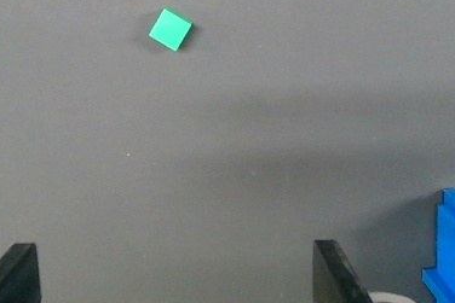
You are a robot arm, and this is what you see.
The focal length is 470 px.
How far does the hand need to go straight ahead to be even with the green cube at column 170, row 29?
about 38.5cm
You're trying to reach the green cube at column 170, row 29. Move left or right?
left
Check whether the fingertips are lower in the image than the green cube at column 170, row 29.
yes
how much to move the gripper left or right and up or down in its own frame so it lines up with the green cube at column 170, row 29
left: 3.3cm and up: 10.5cm
